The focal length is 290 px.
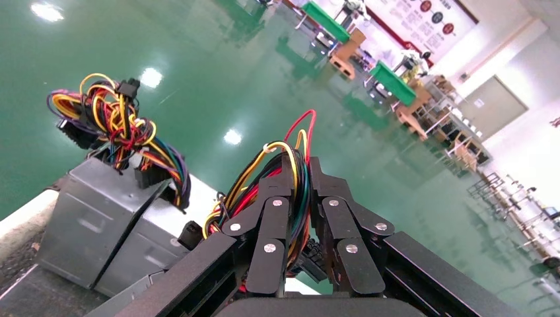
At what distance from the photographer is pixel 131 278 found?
320 mm

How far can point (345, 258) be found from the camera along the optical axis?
0.274 ft

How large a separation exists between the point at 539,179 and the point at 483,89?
1.914 m

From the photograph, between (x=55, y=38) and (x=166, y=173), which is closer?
(x=166, y=173)

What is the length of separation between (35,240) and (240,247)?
31.6 centimetres

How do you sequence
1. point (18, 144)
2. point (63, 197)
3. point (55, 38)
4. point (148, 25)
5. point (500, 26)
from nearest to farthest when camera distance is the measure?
point (63, 197), point (18, 144), point (55, 38), point (148, 25), point (500, 26)

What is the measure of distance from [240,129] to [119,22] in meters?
1.115

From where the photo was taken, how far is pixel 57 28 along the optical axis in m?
1.618

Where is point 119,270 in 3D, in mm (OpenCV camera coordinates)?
(-179, 120, 315)

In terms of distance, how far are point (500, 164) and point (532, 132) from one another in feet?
2.510

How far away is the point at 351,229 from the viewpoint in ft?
0.318

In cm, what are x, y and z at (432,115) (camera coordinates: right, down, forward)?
(273.4, -84.7, 521.5)

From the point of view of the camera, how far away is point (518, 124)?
5.486 metres

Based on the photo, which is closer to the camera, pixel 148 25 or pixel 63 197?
pixel 63 197

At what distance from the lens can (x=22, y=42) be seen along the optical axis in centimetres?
142.7

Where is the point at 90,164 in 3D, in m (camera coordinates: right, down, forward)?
(-0.180, 0.002, 0.269)

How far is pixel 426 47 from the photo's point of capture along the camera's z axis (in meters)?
5.541

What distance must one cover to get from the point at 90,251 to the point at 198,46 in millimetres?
2446

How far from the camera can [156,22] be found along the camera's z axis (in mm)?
2264

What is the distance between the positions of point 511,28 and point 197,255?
273.44 inches

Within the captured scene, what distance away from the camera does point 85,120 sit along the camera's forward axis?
0.815 feet

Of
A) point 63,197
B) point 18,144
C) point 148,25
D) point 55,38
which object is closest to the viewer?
point 63,197

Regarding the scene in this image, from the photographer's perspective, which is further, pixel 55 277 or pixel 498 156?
pixel 498 156
